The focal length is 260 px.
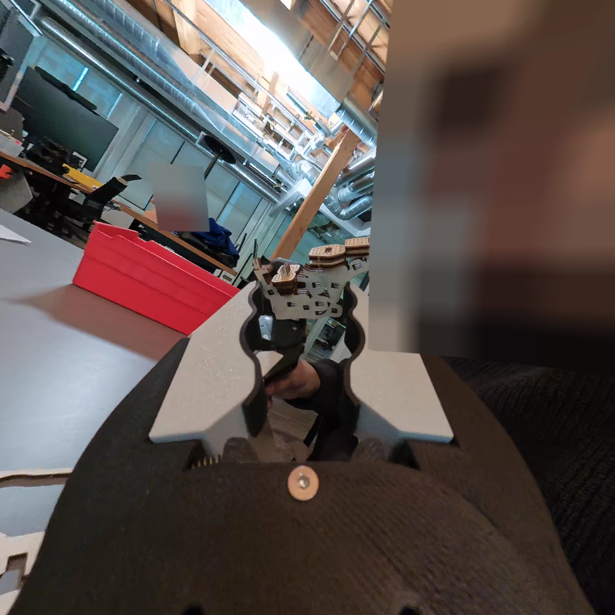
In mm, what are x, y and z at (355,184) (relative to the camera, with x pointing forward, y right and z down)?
(3220, 602, -1529)

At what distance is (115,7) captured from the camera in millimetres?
3393

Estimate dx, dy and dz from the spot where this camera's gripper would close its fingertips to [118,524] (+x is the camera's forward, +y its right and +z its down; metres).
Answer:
(-0.108, -0.033, 0.052)

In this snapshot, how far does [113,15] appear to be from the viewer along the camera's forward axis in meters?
3.517

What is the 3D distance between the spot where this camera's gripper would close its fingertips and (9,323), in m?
0.296

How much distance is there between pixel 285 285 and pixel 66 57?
26.066 ft

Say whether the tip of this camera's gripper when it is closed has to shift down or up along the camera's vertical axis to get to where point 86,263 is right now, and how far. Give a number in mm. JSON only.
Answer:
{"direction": "up", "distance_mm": 52}

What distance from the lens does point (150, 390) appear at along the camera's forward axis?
0.073m

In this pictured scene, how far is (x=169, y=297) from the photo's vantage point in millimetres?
439

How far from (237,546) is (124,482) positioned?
2.9 centimetres

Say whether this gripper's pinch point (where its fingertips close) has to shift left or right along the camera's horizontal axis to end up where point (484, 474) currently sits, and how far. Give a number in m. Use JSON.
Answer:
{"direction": "right", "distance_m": 0.038}

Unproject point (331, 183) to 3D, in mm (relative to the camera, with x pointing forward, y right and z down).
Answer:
(3029, 280, -1461)

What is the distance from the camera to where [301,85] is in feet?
7.900

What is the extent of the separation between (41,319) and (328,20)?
376.1 centimetres

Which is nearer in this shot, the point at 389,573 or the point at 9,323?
the point at 389,573

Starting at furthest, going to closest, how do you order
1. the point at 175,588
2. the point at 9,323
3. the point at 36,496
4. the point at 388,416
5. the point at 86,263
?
the point at 86,263, the point at 9,323, the point at 36,496, the point at 388,416, the point at 175,588

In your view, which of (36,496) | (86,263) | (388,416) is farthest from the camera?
(86,263)

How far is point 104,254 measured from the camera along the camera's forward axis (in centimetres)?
39.6

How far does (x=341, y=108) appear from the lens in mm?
2481

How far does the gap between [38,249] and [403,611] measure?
25.83 inches

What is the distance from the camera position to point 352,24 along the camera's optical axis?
2510 millimetres

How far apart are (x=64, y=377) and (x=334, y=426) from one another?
33.8cm

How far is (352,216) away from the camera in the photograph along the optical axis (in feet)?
13.659

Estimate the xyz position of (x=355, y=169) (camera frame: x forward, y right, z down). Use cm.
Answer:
(291.0, 53.6, -155.5)

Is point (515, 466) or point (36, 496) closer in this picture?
point (515, 466)

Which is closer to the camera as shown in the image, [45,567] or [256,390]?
[45,567]

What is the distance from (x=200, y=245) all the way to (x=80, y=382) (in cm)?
158.4
